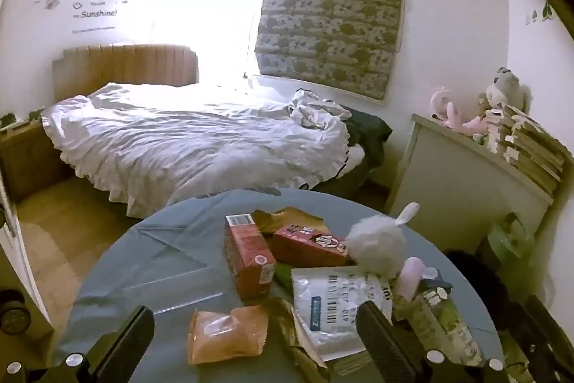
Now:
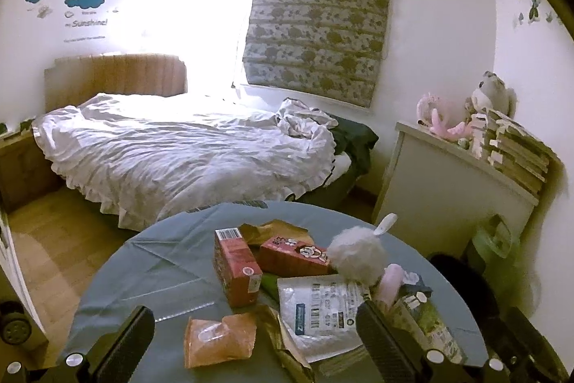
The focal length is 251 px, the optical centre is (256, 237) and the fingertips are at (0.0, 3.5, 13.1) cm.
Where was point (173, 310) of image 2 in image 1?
[178, 300]
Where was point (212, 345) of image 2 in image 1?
[219, 340]
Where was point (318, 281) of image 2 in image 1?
[335, 272]
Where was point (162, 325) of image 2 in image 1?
[165, 317]
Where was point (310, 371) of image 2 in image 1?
[325, 370]
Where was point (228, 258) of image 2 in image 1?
[239, 246]
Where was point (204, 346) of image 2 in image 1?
[210, 341]
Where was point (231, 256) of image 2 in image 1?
[242, 243]
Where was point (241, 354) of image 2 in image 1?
[250, 350]
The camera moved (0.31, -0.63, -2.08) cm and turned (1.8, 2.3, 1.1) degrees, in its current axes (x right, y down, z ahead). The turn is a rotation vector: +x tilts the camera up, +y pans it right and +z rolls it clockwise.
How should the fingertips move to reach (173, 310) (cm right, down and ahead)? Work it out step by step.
Match in image 1: (178, 300)
Lens distortion: small
Corrected for the turn = (178, 300) rotated by (-1.8, -2.3, -1.1) degrees = (167, 311)
Disparity in x = 167 - 173 = -6 px, too small to triangulate
Depth ≈ 25.4 cm
Right of the camera ≈ -9.0 cm
Down from the camera ≈ 8.0 cm
Offset = (right, down, depth) - fingertips = (-9.0, 8.0, 25.4) - (0.0, 3.5, 13.1) = (-9.0, 4.5, 12.3) cm
Would closing now pinch that exact spot? no
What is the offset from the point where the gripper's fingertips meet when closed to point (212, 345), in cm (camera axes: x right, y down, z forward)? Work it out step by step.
Match in image 1: (219, 340)
Lens distortion: small
Corrected for the turn = (219, 340) rotated by (-1.8, -2.3, -1.1) degrees = (210, 351)
Disparity in y = 351 - 345 = 6 px, too small to triangulate
Depth ≈ 20.6 cm
Right of the camera ≈ -3.9 cm
Down from the camera ≈ 9.7 cm
Offset = (right, down, depth) - fingertips = (-3.9, 9.7, 20.6) - (0.0, 3.5, 13.1) = (-3.9, 6.2, 7.5) cm
Would closing now pinch that exact spot? no
